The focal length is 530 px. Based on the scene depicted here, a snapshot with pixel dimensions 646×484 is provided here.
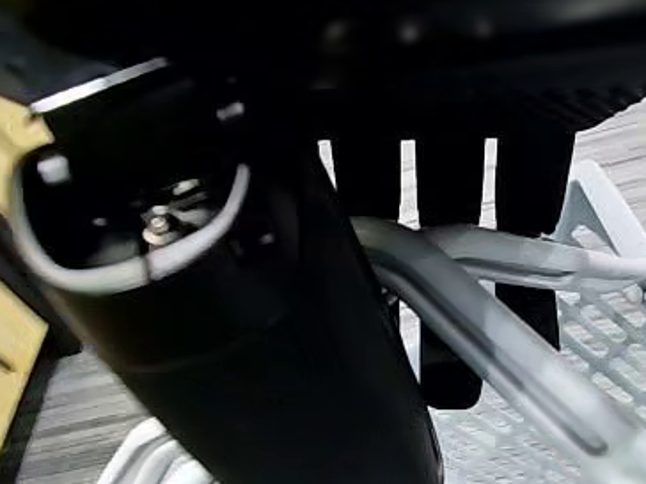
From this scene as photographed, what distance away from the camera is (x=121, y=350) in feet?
0.20

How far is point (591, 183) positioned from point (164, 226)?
21.6 centimetres

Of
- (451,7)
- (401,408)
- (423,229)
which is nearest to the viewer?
(451,7)

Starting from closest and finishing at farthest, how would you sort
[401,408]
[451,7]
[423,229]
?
[451,7] → [401,408] → [423,229]

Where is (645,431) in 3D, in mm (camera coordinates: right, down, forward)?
(56, 33, 83)

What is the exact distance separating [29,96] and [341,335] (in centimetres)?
4.0

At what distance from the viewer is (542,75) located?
60 mm

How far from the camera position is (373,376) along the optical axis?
0.230 ft

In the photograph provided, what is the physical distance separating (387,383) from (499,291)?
49 mm

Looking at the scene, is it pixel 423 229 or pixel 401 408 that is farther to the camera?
pixel 423 229

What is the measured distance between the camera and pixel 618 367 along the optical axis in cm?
23.4

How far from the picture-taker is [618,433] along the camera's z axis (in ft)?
0.27

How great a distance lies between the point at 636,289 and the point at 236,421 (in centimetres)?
14.9

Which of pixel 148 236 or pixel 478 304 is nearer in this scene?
pixel 148 236

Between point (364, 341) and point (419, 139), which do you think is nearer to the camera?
point (364, 341)

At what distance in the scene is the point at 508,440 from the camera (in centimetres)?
31.2

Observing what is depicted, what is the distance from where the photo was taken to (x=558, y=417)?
0.08 metres

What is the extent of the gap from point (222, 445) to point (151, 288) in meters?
0.03

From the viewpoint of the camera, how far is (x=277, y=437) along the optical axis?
69 millimetres

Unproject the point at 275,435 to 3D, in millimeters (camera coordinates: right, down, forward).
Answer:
(-6, 25, 69)

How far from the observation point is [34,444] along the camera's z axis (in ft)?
2.90

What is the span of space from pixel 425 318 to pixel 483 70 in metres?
0.04

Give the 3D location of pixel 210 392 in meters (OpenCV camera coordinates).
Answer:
(-0.013, 0.017, 0.063)
